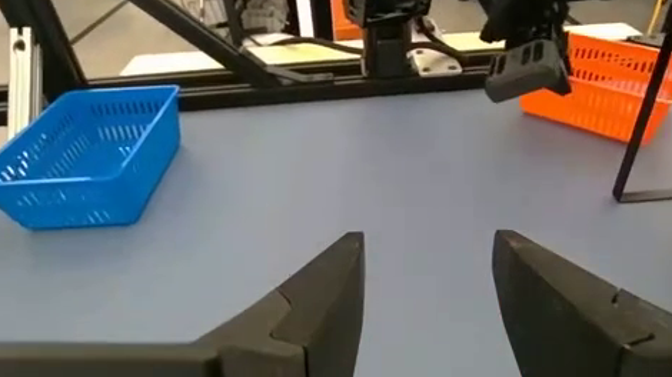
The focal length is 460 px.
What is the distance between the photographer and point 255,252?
35.3 cm

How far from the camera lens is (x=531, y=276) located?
0.268 feet

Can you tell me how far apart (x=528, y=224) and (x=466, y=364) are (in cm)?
13.1

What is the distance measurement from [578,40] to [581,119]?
9.1 centimetres

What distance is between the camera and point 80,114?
1.559 feet

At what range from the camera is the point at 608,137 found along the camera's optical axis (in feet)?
1.381

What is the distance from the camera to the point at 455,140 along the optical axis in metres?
0.443

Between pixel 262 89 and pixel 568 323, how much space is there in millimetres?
485

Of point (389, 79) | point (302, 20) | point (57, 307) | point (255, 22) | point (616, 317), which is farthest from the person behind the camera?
point (255, 22)

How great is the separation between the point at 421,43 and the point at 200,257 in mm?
344

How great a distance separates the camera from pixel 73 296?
0.339 metres

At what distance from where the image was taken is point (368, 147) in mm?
448

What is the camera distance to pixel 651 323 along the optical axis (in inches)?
2.33

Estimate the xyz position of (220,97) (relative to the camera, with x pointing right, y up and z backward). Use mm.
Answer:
(-126, 101, -526)

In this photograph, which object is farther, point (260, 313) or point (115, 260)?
point (115, 260)

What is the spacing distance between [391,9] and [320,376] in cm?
45.9

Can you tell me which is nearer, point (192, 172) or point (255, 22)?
point (192, 172)

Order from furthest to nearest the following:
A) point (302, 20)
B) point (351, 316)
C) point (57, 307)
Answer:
point (302, 20) > point (57, 307) > point (351, 316)

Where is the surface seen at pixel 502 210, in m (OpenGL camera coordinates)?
(0.134, -0.018, -0.360)

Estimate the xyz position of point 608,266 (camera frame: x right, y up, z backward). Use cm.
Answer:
(18.8, -5.4, -30.4)

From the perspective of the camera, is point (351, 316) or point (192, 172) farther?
point (192, 172)

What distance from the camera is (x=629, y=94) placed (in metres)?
0.374

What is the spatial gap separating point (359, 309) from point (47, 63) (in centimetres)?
52.7
